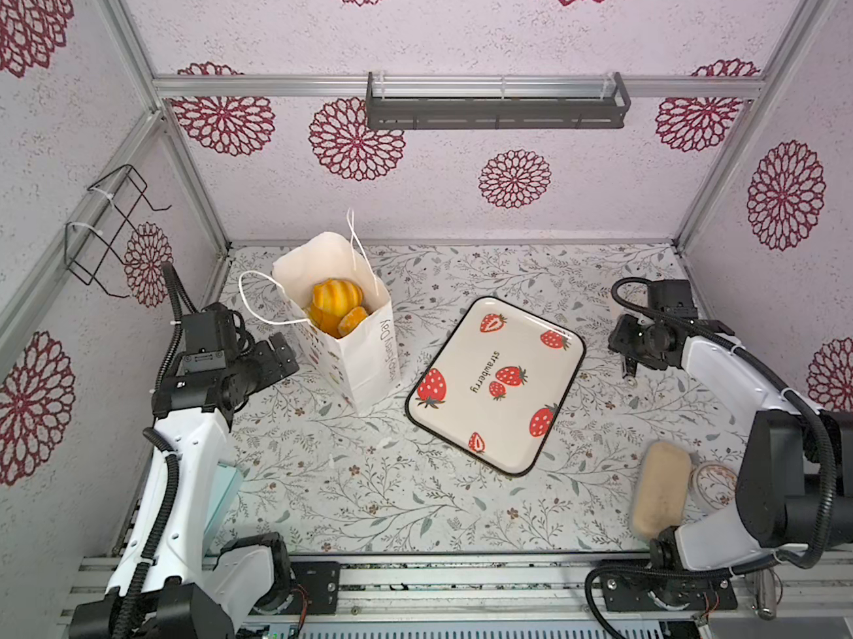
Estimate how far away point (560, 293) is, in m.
1.150
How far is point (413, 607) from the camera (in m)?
0.751
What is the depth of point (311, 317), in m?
0.915
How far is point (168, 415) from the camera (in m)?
0.519
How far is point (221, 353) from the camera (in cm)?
60.1
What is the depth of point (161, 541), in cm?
42.1
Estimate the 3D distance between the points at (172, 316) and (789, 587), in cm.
100.7
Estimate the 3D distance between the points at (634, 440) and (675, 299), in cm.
33.0
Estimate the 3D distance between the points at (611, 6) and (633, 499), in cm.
85.9
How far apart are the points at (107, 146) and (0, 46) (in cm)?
22.4
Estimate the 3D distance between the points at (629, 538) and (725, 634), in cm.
17.2
